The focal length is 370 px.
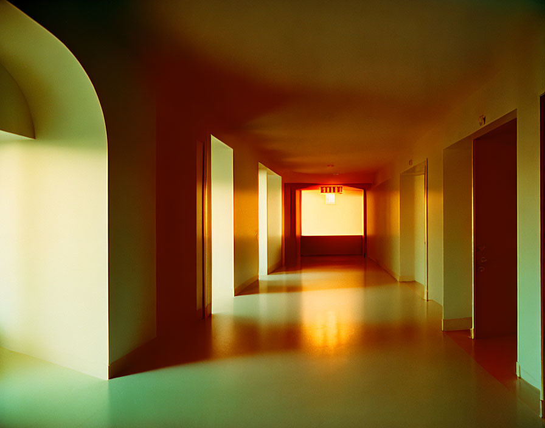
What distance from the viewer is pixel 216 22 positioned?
2854mm

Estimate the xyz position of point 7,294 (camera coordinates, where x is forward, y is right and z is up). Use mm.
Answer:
(3734, -2660, -809)

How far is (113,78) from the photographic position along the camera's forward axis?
328 centimetres

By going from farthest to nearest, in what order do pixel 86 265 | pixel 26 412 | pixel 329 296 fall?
pixel 329 296
pixel 86 265
pixel 26 412

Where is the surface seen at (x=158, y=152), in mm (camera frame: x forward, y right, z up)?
(4102, -1258, 681)

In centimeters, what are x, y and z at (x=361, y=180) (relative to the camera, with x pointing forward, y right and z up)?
(1354, 322, 121)

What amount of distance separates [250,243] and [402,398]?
5442 millimetres

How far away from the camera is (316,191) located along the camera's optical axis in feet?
51.9

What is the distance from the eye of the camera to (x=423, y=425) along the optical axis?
257cm

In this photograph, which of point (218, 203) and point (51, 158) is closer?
point (51, 158)

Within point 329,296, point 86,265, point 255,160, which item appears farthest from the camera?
point 255,160

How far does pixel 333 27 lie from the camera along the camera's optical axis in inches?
114

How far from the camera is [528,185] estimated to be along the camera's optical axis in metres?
3.13

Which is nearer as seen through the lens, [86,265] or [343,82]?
[86,265]

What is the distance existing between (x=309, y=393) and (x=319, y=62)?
2970mm

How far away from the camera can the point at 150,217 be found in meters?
3.91

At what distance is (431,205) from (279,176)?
6.58 m

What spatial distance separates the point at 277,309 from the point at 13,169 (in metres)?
4.07

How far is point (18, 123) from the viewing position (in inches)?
130

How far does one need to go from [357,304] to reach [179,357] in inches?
136

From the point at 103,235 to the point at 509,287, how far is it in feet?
15.0

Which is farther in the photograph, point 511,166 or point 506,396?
point 511,166

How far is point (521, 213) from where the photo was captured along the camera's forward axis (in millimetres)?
3236
